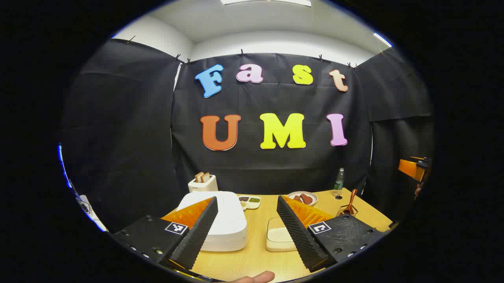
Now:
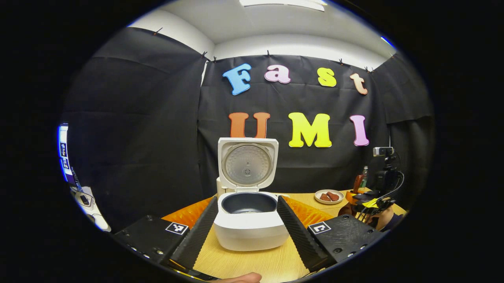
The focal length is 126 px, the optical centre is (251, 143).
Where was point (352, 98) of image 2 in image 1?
[330, 96]
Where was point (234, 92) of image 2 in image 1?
[205, 95]
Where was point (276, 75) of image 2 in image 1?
[248, 75]
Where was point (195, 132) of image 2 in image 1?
[169, 137]
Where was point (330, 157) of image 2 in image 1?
[305, 158]
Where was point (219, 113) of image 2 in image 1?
[192, 117]
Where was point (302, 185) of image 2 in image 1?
[276, 187]
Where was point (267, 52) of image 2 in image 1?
[241, 51]
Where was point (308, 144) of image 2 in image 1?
[281, 146]
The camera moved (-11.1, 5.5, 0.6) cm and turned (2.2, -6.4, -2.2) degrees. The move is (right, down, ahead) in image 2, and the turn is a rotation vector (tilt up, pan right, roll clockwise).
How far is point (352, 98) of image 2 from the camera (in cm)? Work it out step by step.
Match in image 1: (330, 96)
Lens distortion: too large to triangulate
Depth by eye: about 74.7 cm
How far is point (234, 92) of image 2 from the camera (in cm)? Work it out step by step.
Match in image 1: (205, 95)
Lens distortion: too large to triangulate
Depth by eye: about 95.2 cm
